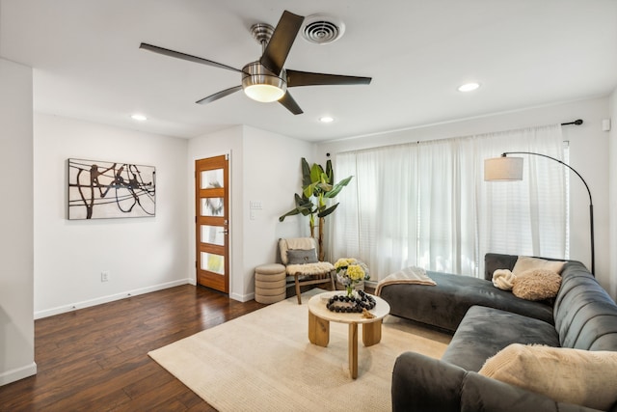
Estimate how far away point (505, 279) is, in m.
2.83
